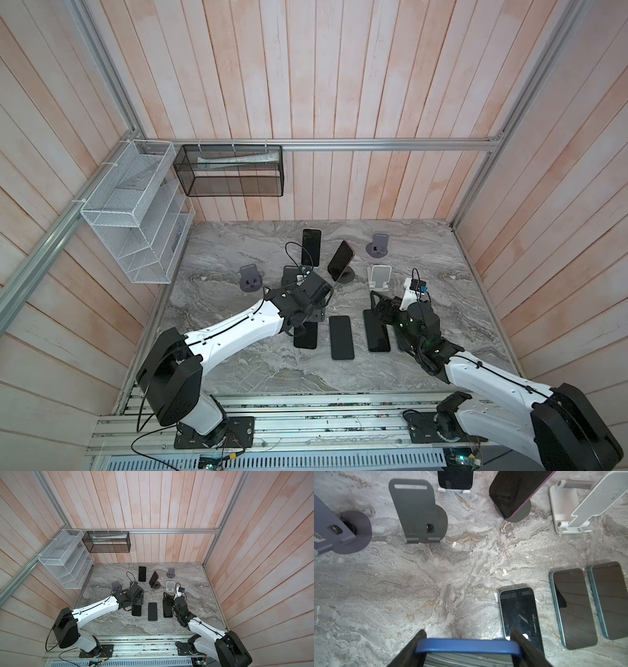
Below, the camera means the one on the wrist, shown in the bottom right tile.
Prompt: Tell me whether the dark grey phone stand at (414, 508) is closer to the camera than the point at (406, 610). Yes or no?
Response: Yes

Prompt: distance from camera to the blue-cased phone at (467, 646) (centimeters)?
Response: 6.9 cm from the camera.

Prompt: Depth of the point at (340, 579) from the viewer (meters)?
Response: 0.206 m or so.

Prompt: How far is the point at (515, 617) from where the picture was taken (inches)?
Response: Roughly 8.3 in.

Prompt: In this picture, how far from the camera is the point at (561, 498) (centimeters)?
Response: The camera is 26.0 cm from the point at (561, 498).

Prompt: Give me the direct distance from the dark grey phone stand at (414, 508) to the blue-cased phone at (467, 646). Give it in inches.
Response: That's roughly 7.0 in.

